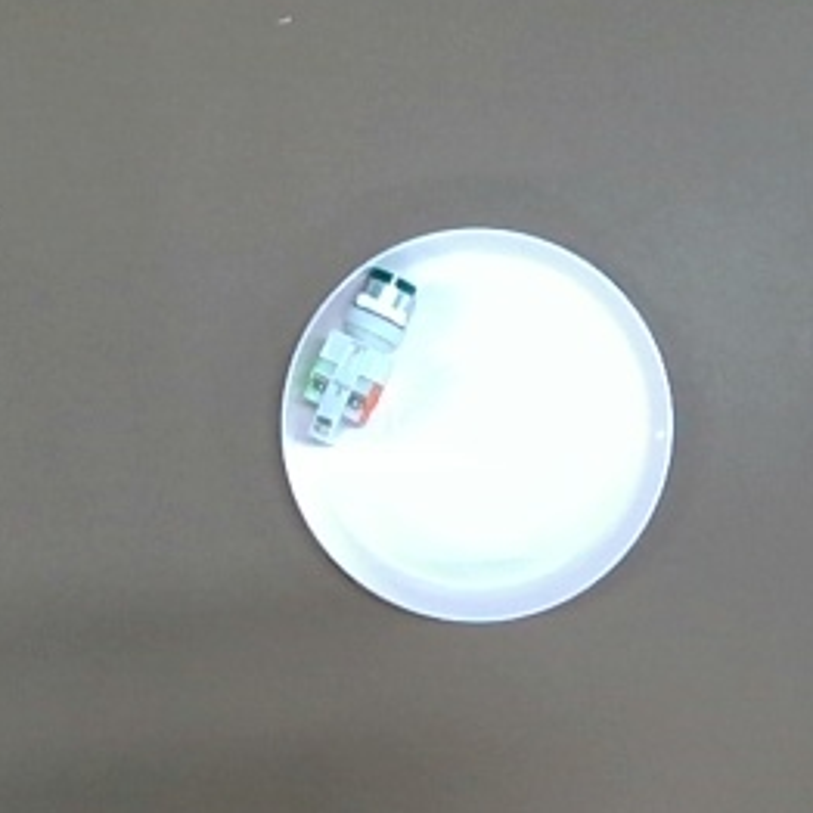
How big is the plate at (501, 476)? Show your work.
Real size ≈ 18.6 cm
Opposite edges: (339, 563), (616, 286)
Size in the image = √((616 - 339)² + (563 - 286)²) = 392 px
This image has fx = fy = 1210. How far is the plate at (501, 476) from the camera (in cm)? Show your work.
Distance from the camera = focal length × real size / size in the image = 1210 × 18.6 / 392 = 57.4 cm
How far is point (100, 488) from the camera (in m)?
0.58
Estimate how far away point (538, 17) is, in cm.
56.1
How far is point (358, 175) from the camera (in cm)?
56.8
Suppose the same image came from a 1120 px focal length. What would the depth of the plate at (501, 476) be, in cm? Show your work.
Distance from the camera = focal length × real size / size in the image = 1120 × 18.6 / 392 = 53.1 cm
